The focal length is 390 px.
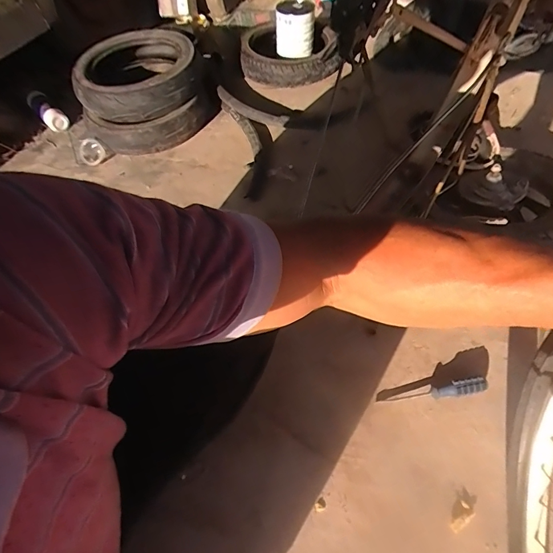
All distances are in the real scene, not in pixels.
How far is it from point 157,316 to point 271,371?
56.7cm

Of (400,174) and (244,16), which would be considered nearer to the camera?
(400,174)

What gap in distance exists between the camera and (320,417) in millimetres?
690

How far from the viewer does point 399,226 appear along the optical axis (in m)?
0.30

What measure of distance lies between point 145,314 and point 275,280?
8.9cm

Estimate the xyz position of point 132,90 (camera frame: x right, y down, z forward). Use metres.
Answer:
(-0.385, -0.496, 1.040)

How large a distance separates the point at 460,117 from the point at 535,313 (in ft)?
2.00

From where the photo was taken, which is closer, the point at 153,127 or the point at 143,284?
the point at 143,284

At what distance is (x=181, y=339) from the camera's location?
0.838 feet

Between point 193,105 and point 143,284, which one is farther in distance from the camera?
point 193,105

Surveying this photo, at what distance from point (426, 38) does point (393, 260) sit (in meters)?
1.25

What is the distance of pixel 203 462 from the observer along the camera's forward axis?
0.66 metres

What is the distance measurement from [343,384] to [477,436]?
9.13 inches

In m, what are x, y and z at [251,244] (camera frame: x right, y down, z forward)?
(-0.017, -0.021, 0.259)

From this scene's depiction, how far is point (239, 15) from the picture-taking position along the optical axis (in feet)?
5.24

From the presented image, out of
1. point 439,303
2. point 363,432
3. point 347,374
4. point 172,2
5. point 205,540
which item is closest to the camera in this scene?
point 439,303

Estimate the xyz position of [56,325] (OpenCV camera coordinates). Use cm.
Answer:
(-10.1, 2.3, 17.8)

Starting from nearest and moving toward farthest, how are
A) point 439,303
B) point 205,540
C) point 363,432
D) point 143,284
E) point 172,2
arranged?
point 143,284 → point 439,303 → point 205,540 → point 363,432 → point 172,2

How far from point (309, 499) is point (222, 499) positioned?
0.14 metres

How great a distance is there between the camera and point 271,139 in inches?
47.94

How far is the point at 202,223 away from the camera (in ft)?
0.84

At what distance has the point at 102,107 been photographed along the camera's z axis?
1103mm

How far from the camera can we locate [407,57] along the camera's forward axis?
50.29 inches
